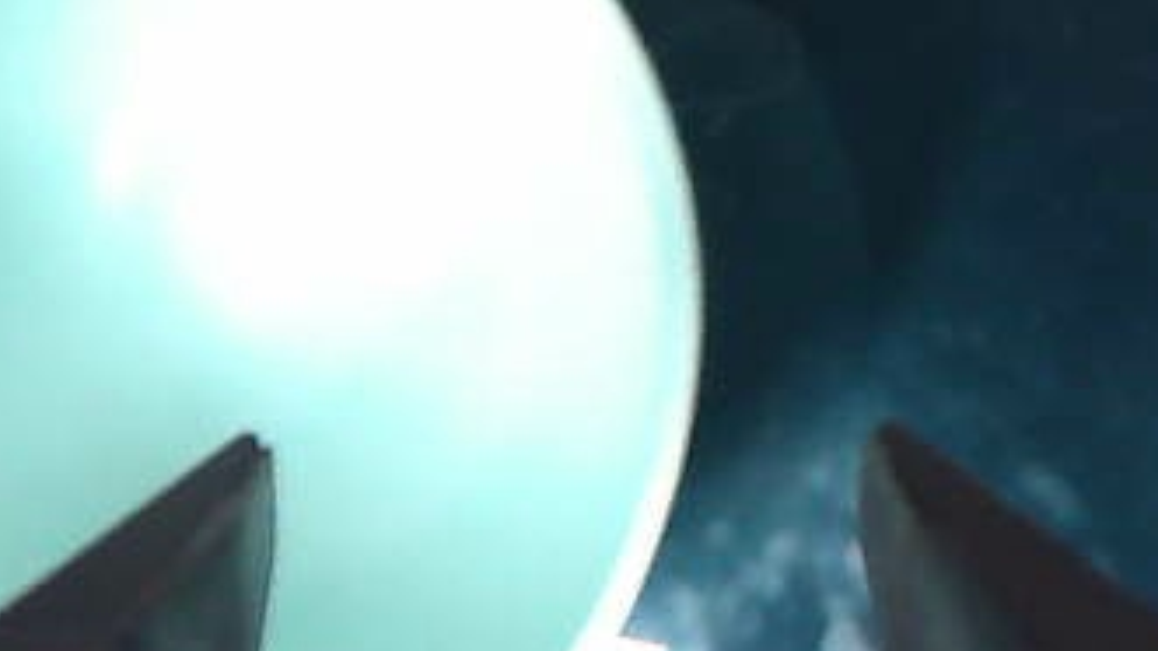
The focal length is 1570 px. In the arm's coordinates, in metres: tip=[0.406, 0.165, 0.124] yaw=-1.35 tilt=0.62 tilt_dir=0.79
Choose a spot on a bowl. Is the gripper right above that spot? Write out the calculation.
Bowl: pixel (166, 285)
Where the gripper would land: (687, 453)
Gap right in the picture: about -0.088 m
Gap up in the picture: about 0.017 m
Picture right, in the arm's axes = (cos(yaw), sin(yaw)) = (cos(-1.35), sin(-1.35)) = (0.219, -0.976)
Picture up, in the arm's axes = (-sin(yaw), cos(yaw)) = (0.976, 0.219)
Move = gap right * picture right + gap up * picture up = -0.088 * (0.219, -0.976) + 0.017 * (0.976, 0.219) = (-0.003, 0.090) m
Goal = tip + move = (0.406, 0.165) + (-0.003, 0.090) = (0.403, 0.255) m
Length of the move = sqrt((-0.003)^2 + 0.090^2) = 0.090 m
Lined up (within 0.02 m)? 0.090 >= 0.02, so no
